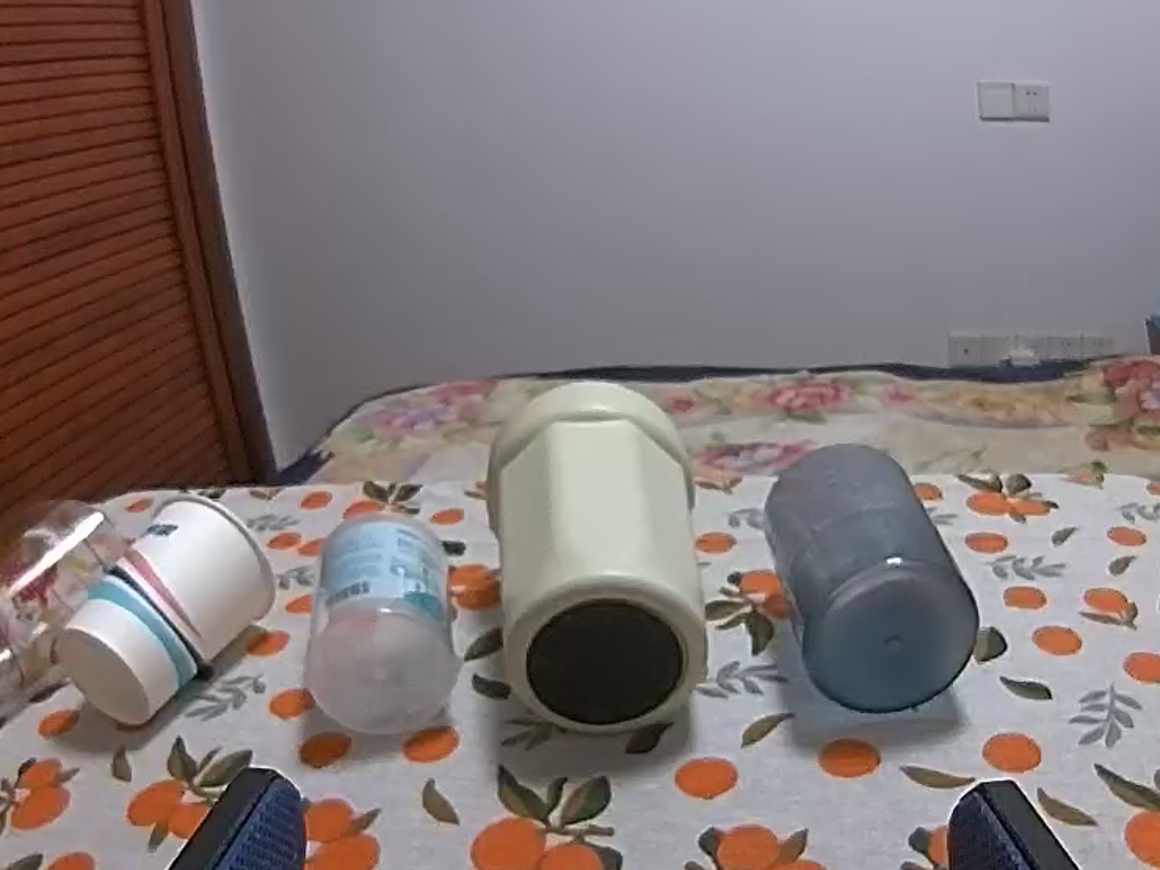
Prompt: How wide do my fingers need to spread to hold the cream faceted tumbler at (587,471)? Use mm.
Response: I'd put it at 67 millimeters.

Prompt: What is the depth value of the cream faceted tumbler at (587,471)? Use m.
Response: 0.355 meters or so.

